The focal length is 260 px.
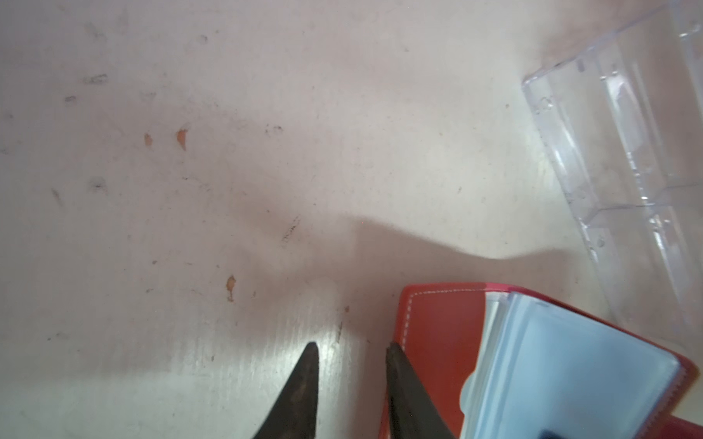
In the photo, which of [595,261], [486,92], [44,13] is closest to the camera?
[44,13]

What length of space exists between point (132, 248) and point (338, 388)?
0.110m

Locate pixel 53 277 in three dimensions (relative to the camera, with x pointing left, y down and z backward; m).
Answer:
(0.114, 0.021, -0.101)

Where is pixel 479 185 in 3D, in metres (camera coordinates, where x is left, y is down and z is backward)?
(-0.074, -0.019, -0.148)

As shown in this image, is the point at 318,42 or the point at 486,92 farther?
the point at 486,92

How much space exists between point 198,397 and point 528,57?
9.58 inches

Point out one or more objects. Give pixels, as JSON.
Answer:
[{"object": "clear case", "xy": [643, 165]}]

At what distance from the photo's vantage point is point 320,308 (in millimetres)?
129

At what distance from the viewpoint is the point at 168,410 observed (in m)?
0.114

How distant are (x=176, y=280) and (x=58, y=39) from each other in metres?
0.096

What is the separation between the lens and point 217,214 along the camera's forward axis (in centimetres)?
11.5

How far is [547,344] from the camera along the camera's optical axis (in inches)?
5.13

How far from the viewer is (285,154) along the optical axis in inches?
4.73

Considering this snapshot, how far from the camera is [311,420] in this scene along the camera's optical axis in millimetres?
85

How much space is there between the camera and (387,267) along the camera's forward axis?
0.446 ft

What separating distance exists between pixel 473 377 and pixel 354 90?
0.150 meters

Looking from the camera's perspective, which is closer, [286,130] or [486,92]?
[286,130]

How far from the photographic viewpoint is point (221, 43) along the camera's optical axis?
4.37 inches
